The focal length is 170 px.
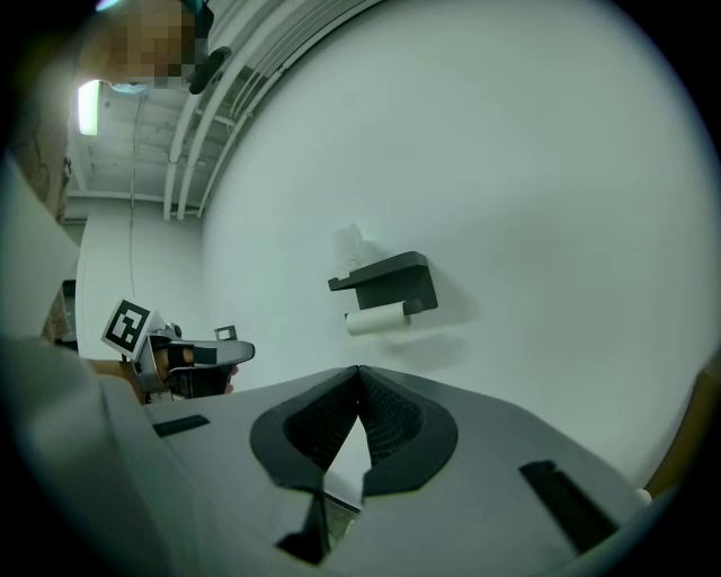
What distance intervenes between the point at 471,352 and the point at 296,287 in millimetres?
474

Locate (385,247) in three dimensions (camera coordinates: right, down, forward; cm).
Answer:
(5.0, -7.7, 33.8)

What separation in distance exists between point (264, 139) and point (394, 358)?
1.168 meters

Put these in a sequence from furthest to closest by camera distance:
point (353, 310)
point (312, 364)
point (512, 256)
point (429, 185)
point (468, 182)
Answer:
point (312, 364), point (353, 310), point (429, 185), point (468, 182), point (512, 256)

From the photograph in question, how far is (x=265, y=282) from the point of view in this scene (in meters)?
0.619

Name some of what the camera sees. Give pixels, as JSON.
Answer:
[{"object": "holder", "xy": [391, 278]}]

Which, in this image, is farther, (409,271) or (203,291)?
(203,291)

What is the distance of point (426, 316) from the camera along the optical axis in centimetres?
29.9

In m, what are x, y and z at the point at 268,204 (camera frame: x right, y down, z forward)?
(-0.371, -0.325, 0.597)

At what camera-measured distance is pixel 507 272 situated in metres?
0.221

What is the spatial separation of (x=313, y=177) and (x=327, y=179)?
0.064m

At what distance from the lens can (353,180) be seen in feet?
1.226

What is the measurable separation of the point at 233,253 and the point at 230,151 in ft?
3.571

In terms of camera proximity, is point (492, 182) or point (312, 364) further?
point (312, 364)

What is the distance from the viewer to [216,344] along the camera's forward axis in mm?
151

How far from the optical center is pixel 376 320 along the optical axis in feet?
0.825

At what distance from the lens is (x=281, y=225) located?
1.786 feet

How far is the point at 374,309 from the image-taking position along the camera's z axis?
26.2 centimetres
